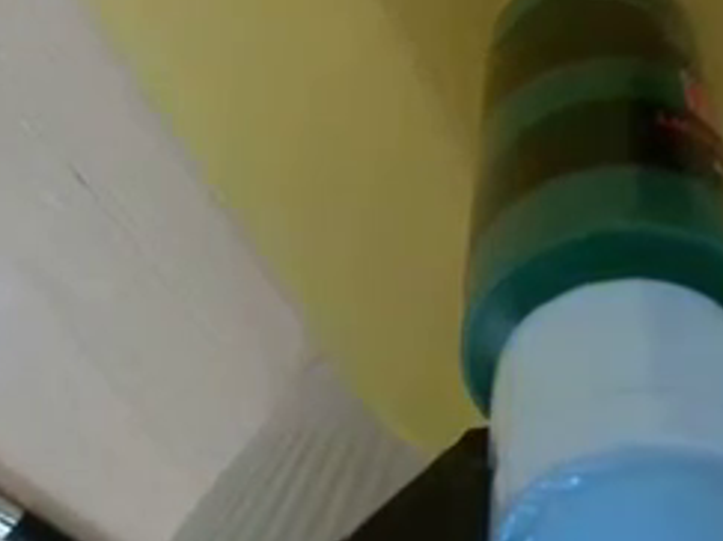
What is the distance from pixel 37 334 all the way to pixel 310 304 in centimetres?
6.1

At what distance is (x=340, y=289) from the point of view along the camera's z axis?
19.7cm

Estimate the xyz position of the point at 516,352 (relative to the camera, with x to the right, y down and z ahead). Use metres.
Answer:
(0.014, 0.008, 0.088)

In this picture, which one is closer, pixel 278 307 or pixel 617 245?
pixel 617 245

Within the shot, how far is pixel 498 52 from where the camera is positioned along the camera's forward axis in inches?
5.91

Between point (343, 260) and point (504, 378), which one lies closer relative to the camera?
point (504, 378)

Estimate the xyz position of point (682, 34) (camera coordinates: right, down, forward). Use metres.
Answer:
(0.050, -0.037, 0.147)

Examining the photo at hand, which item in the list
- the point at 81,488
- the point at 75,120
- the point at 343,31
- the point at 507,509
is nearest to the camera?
the point at 507,509

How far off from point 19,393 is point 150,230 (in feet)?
0.18

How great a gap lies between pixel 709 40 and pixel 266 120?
0.264 feet

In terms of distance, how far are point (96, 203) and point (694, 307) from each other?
0.14m

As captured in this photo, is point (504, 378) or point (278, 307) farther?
point (278, 307)

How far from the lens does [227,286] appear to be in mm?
203

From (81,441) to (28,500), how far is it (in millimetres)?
25

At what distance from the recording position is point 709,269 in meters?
0.09

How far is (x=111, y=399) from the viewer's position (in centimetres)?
22.3

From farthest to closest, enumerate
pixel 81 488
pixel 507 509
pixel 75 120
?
pixel 81 488
pixel 75 120
pixel 507 509

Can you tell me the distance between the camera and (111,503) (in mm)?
238

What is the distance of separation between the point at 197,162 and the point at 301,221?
22mm

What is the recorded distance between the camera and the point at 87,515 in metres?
0.24

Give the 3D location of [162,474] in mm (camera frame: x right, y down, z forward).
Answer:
(-44, 47, 230)

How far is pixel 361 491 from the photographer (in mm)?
149

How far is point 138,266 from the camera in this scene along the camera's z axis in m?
0.20
